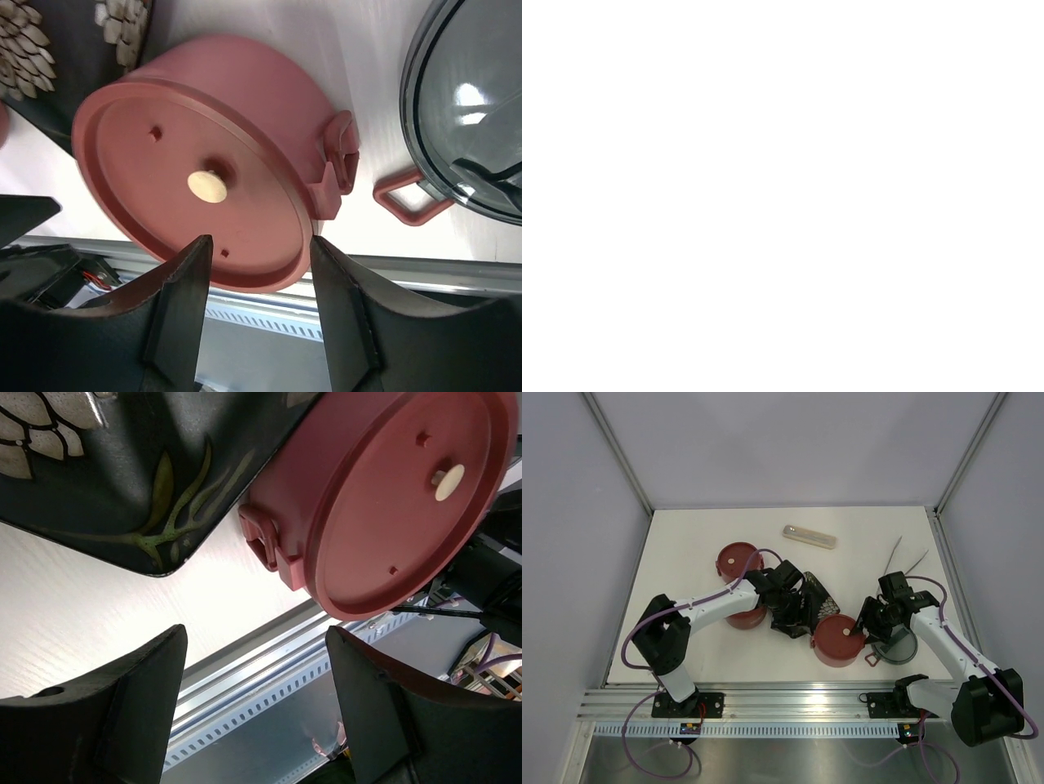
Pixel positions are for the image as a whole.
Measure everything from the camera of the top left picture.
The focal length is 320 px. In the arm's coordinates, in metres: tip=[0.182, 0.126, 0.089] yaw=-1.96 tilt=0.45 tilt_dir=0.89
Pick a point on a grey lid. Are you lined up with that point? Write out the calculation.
Grey lid: at (477, 106)
Spot straight below the gripper: (274, 217)
Offset right in the image ≈ 0.073 m
Offset up in the image ≈ 0.052 m
Image right, in the arm's axes = (cos(yaw), sin(yaw)) = (cos(-1.96), sin(-1.96)) = (-0.379, -0.925)
Image up, in the arm's axes = (-sin(yaw), cos(yaw)) = (0.925, -0.379)
Move = offset right × image right + offset up × image up = 0.073 × (-0.379, -0.925) + 0.052 × (0.925, -0.379) = (0.020, -0.087) m
Target = tip + move = (0.182, 0.126) + (0.020, -0.087) = (0.202, 0.039) m
Length of the move = √(0.020² + (-0.087)²) = 0.089 m
Lined up (within 0.02 m)? 0.089 ≥ 0.02, so no
